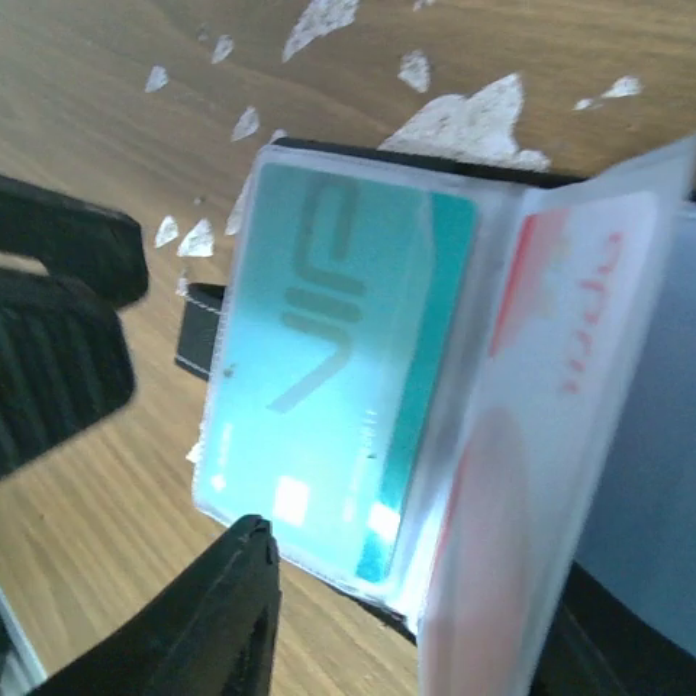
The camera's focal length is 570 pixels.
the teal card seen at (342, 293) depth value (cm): 12.3
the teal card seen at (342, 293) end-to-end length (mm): 85
